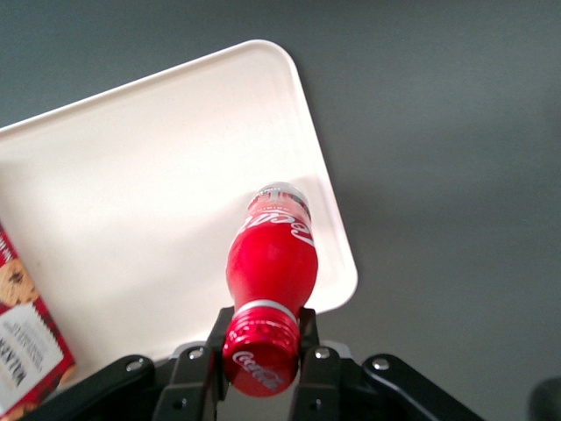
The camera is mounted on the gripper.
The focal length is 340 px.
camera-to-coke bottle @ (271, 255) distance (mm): 162
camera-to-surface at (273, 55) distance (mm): 294
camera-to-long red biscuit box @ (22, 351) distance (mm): 296
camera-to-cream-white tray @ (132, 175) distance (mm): 314
